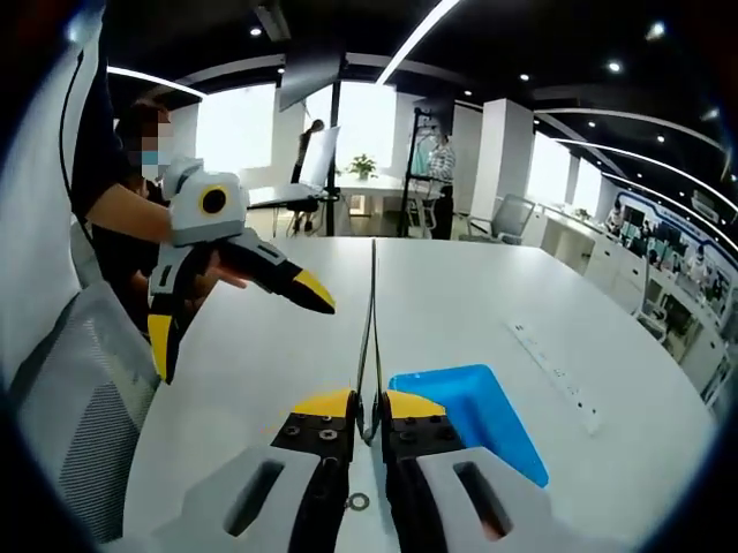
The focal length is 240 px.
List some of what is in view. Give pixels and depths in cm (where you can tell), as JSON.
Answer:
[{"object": "tweezers", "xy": [373, 330]}, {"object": "container", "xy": [474, 415], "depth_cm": 23.9}]

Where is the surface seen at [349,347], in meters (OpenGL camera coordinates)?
(-0.029, -0.095, -0.341)

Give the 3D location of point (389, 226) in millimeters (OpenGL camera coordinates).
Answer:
(219, 645, -2796)

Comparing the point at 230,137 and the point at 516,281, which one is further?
the point at 230,137

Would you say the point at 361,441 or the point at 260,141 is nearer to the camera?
the point at 361,441

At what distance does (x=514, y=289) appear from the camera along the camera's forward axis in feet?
1.748

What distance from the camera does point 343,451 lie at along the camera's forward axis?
0.060 m

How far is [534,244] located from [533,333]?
2.754m

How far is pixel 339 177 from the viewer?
2790 millimetres

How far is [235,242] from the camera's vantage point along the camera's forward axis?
209 millimetres

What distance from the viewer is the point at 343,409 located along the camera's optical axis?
8.6 centimetres

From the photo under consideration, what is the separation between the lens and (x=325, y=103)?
3.311 metres

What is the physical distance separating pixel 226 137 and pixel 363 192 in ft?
10.995

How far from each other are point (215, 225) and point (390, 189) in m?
2.106

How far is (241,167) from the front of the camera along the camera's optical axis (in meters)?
3.624

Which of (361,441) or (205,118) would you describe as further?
(205,118)

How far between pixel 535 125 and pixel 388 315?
5.265m

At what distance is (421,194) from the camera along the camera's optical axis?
2112 millimetres
